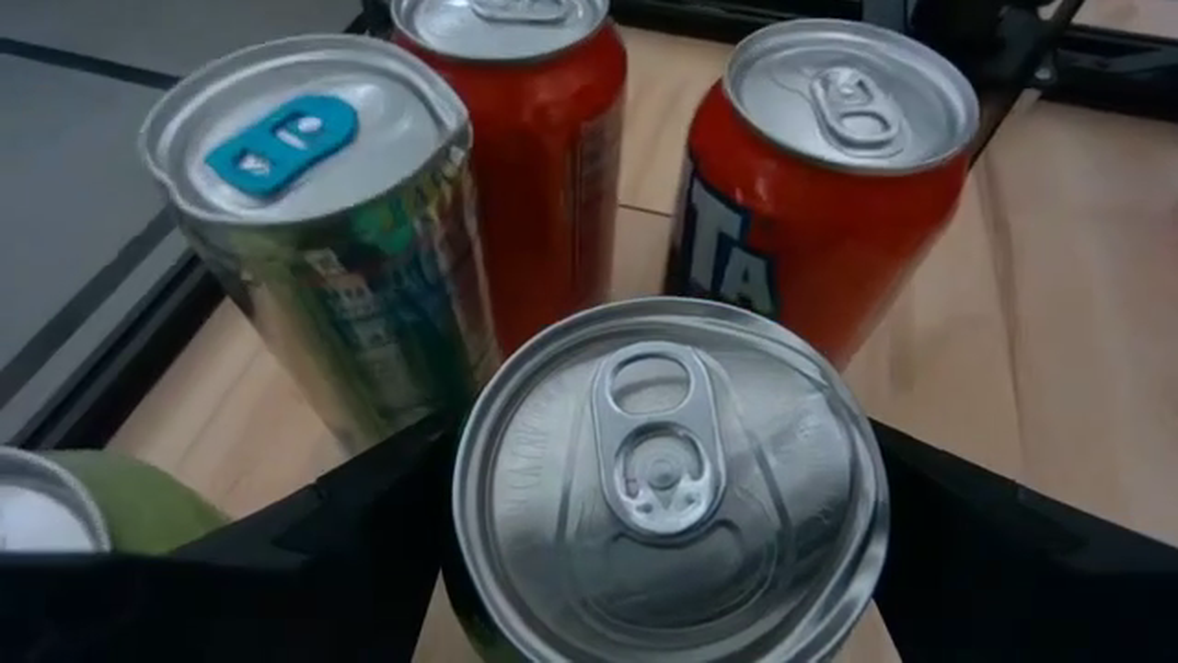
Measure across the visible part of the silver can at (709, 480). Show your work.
Physical span: about 5.0 cm
Endpoints: (454, 477), (883, 483)
Span in pixels = sqrt((883 - 454)^2 + (483 - 477)^2) = 429 px
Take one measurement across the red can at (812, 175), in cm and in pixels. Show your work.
Physical span: about 5.8 cm
Endpoints: (693, 123), (939, 231)
Span in pixels = sqrt((939 - 693)^2 + (231 - 123)^2) = 269 px
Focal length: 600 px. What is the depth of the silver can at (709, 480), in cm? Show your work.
Distance from the camera = focal length * physical span / span in pixels = 600 * 5.0 / 429 = 7.0 cm
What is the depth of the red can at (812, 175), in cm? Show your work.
Distance from the camera = focal length * physical span / span in pixels = 600 * 5.8 / 269 = 12.9 cm
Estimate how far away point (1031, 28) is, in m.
0.40
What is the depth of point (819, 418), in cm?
7.1
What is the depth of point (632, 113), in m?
0.39
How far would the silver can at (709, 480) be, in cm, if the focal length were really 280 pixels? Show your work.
Distance from the camera = focal length * physical span / span in pixels = 280 * 5.0 / 429 = 3.3 cm
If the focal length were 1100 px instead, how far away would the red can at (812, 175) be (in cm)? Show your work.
Distance from the camera = focal length * physical span / span in pixels = 1100 * 5.8 / 269 = 23.7 cm
